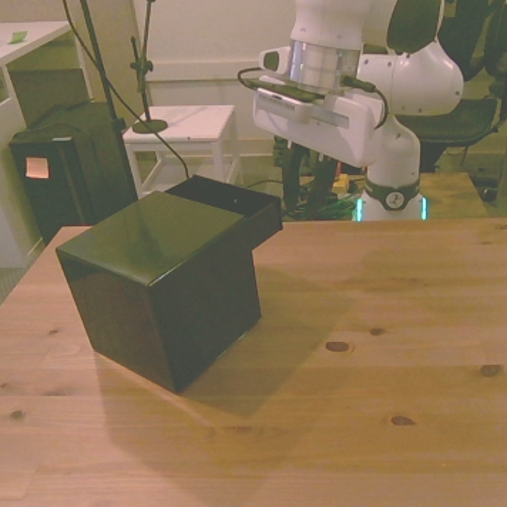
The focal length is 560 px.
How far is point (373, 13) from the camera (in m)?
0.68
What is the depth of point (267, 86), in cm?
72.8
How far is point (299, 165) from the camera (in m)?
0.75
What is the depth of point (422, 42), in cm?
69.9
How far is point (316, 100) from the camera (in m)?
0.67
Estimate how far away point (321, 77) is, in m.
0.65
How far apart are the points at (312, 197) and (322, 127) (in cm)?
9.3
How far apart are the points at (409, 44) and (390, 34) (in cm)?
2.6
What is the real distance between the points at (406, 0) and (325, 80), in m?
0.14
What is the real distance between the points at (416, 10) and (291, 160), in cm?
23.6
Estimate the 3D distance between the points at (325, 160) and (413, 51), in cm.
18.2
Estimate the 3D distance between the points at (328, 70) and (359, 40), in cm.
5.3
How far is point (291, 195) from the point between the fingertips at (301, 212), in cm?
2.7
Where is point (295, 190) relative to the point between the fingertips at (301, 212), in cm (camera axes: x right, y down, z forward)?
-0.8, -3.1, -0.1
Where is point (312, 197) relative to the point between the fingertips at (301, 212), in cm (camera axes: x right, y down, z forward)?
1.6, -1.7, -3.7
